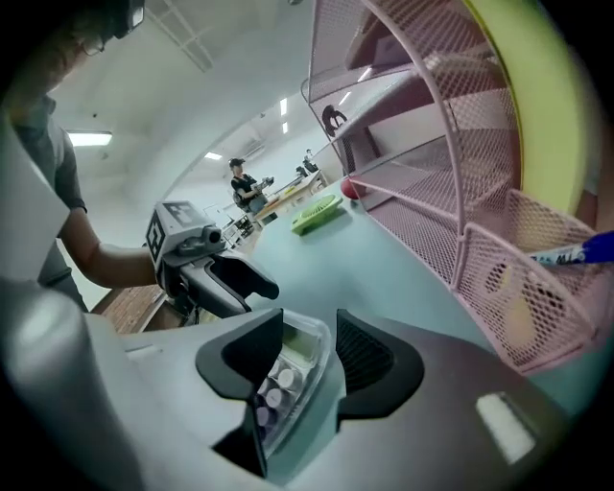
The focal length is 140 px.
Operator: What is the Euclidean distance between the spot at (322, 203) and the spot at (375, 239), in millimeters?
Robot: approximately 211 millimeters
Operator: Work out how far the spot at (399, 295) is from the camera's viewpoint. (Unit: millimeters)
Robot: approximately 132 millimeters
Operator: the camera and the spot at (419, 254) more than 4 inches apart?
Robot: yes
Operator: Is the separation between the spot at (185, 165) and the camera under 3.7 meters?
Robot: yes
